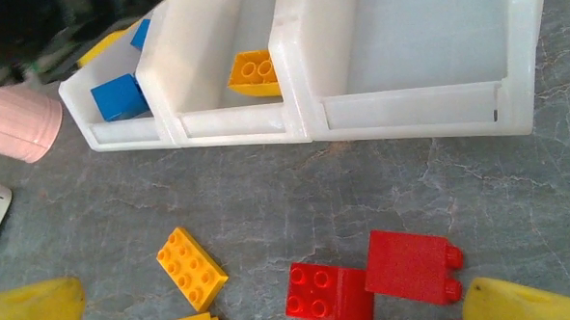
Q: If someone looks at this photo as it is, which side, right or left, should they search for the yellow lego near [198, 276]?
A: Left
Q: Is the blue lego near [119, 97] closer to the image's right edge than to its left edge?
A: No
